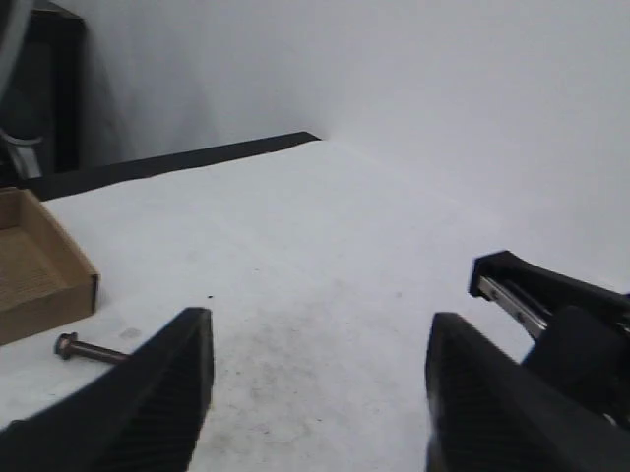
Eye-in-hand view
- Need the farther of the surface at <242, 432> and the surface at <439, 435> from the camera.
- The surface at <242, 432>.
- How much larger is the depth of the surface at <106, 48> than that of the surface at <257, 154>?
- 47.8 centimetres.
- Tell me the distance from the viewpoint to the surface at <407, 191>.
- 79.2 centimetres.
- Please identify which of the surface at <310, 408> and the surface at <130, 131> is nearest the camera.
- The surface at <310, 408>.
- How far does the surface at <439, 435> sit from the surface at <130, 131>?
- 133.7 centimetres.
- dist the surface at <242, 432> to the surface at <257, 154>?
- 51.0 centimetres.
